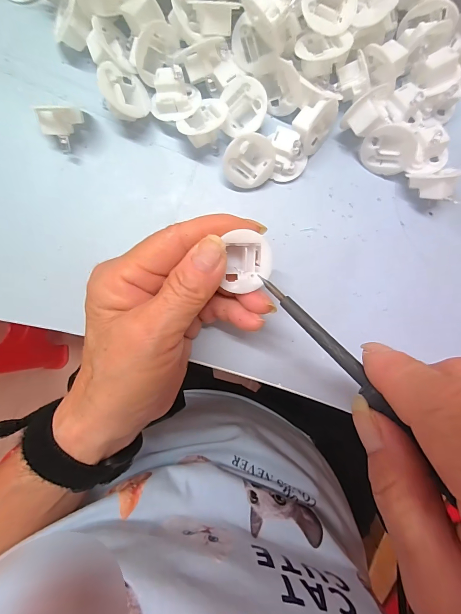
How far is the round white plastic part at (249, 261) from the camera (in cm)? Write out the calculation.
Endpoints: (244, 228), (244, 294)
True size: about 3.4 cm
Size in the image = 294 - 228 = 66 px
Focal length: about 310 px
Depth = focal length * true size / size in the image = 310 * 3.4 / 66 = 16.0 cm
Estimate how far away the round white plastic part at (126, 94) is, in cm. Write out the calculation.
Endpoints: (105, 61), (140, 119)
True size: about 4.1 cm
Size in the image = sqrt((140 - 105)^2 + (119 - 61)^2) = 68 px
Depth = focal length * true size / size in the image = 310 * 4.1 / 68 = 18.7 cm
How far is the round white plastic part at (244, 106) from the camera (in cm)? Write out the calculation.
Endpoints: (243, 74), (243, 134)
True size: about 3.7 cm
Size in the image = 134 - 74 = 60 px
Depth = focal length * true size / size in the image = 310 * 3.7 / 60 = 19.1 cm
